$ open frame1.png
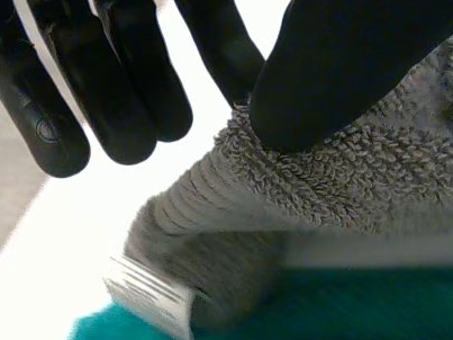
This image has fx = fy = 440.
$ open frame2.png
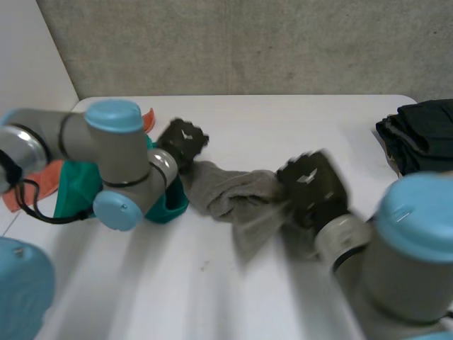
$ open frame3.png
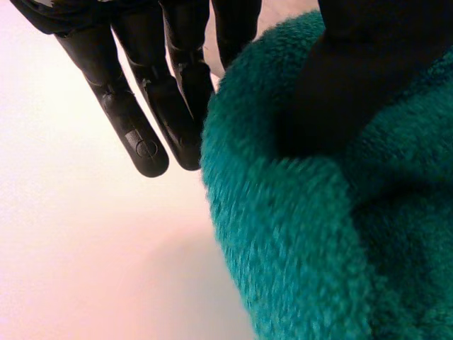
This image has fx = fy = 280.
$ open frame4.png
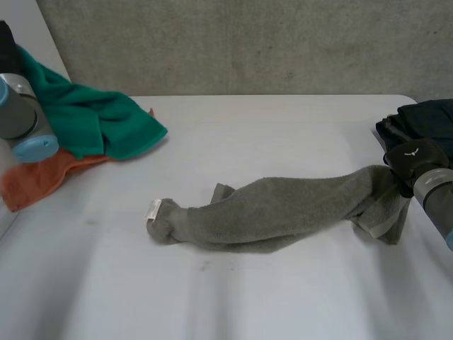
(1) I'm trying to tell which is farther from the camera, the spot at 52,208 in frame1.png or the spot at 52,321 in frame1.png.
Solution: the spot at 52,208 in frame1.png
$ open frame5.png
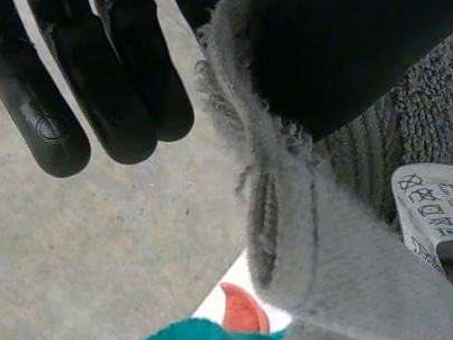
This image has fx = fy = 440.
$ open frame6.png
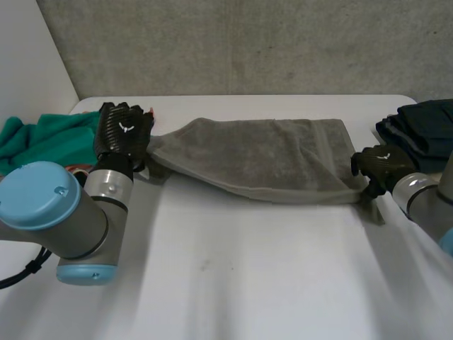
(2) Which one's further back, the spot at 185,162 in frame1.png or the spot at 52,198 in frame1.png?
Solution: the spot at 52,198 in frame1.png
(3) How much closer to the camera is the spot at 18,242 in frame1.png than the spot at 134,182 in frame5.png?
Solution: 14 centimetres
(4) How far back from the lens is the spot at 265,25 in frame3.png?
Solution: 48 centimetres
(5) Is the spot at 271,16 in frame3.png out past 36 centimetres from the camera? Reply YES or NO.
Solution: YES
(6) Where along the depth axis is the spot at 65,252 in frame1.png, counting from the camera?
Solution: 37 centimetres
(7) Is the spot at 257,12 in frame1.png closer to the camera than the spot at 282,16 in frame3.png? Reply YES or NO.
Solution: YES
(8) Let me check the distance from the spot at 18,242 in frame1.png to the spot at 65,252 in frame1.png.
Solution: 15 centimetres
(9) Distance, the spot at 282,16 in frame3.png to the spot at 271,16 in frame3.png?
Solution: 2 centimetres
